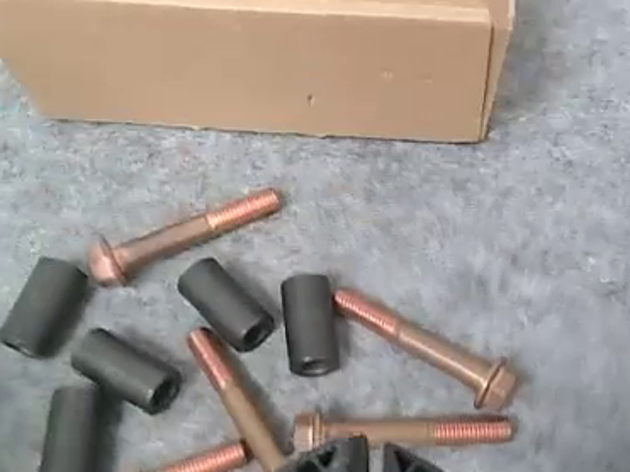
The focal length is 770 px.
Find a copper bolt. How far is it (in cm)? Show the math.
Pixel: (111, 265)
Opposite edges: (89, 267), (279, 210)
Apparent size = √((279 - 89)² + (267 - 210)²) = 198 px
Actual size ≈ 7.2 cm
Distance = focal length × actual size / apparent size = 770 × 7.2 / 198 = 28.0 cm
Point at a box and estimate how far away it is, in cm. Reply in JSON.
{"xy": [308, 28], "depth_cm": 25.8}
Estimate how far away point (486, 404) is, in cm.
26.3
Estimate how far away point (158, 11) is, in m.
0.256
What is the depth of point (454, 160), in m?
0.311
